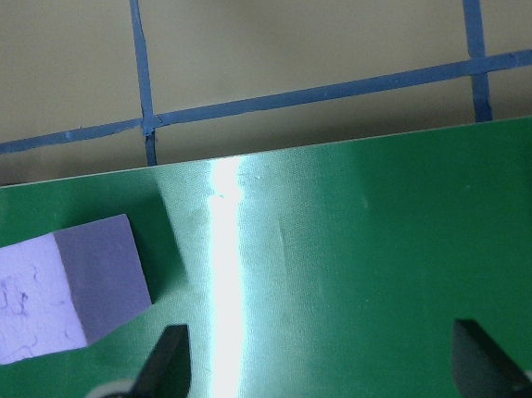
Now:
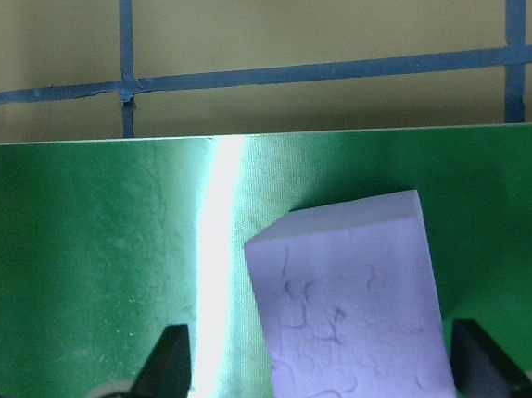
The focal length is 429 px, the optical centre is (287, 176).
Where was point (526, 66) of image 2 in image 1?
[488, 74]
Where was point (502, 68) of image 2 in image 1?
[468, 77]
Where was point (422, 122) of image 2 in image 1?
[406, 129]
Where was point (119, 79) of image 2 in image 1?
[140, 116]
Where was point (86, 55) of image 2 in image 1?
[110, 98]
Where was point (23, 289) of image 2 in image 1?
hidden
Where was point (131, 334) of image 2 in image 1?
hidden
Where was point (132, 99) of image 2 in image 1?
[153, 132]
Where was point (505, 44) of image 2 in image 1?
[468, 57]
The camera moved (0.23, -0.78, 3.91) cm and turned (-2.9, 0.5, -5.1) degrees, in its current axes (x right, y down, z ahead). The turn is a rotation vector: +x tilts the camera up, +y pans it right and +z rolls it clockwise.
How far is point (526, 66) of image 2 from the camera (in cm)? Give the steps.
Same point in image 1: (488, 74)
Lens distortion: small
Without the rotation = (488, 74) rotated by (2.9, -0.5, 5.1) degrees = (495, 70)
Parallax in x = 495 - 526 = -31 px
Pixels from centre = 495 - 287 = 208 px
Depth = (focal length × move right - pixels from centre × move ahead) / parallax = (429 × 0.23 - 208 × 3.91) / (-31) = (98.67 - 813.28) / (-31) = -714.61 / (-31) = 23.1 cm
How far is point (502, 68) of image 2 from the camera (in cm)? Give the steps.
Same point in image 1: (468, 77)
Lens distortion: small
Without the rotation = (468, 77) rotated by (2.9, -0.5, 5.1) degrees = (475, 71)
Parallax in x = 475 - 502 = -27 px
Pixels from centre = 475 - 287 = 188 px
Depth = (focal length × move right - pixels from centre × move ahead) / parallax = (429 × 0.23 - 188 × 3.91) / (-27) = (98.67 - 735.08) / (-27) = -636.41 / (-27) = 23.6 cm
